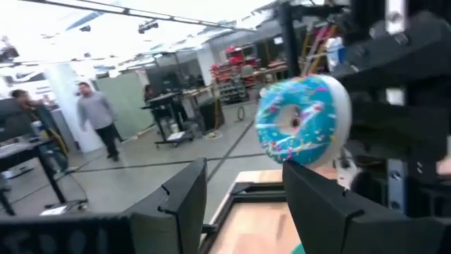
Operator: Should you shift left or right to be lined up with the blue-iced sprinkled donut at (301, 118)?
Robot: right
